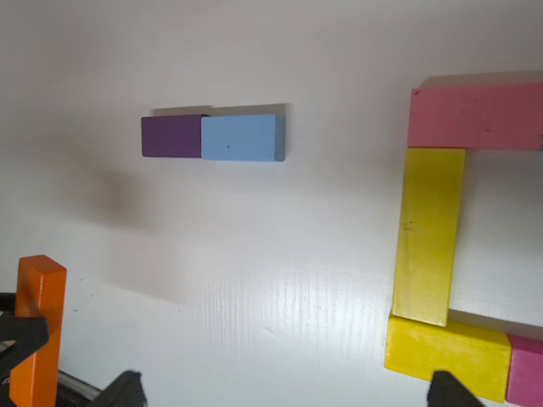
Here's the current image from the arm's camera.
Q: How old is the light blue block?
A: The photo can't show how old the block is.
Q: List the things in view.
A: Colored blocks, white surface, dark gripper parts
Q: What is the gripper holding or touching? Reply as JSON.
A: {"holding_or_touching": "orange block"}
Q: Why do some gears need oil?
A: Oil reduces friction and wear between the gear teeth.
Q: The surface at (307, 135) vs the pink block at (479, 115): is the first one farther from the camera? (yes/no)
A: Yes
